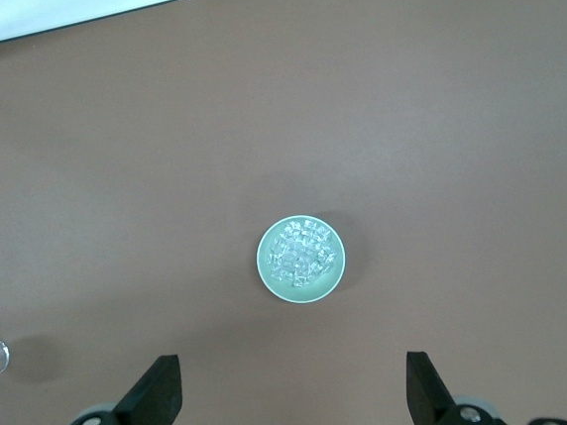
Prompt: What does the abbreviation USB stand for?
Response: Universal Serial Bus

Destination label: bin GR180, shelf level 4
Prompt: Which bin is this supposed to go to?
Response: It should go to bin GR180.

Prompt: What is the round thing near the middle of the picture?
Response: A pale green bowl

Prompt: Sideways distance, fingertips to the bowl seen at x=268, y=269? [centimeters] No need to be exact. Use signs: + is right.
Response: -7

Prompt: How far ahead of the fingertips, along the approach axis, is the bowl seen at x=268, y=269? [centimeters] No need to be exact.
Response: 43

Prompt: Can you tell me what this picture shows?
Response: A small pale green bowl of clear, ice-like pieces sits on a plain brownish surface, with two dark gripper fingers at the bottom edge.

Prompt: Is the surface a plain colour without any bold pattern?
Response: Yes, it's plain.

